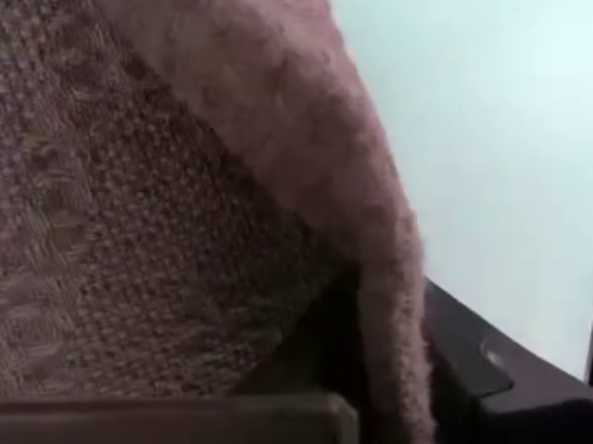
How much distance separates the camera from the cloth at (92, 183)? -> Roughly 8.7 cm
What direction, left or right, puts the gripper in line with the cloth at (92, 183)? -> Left
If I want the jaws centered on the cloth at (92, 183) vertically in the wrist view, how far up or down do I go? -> Up by 2.7 cm
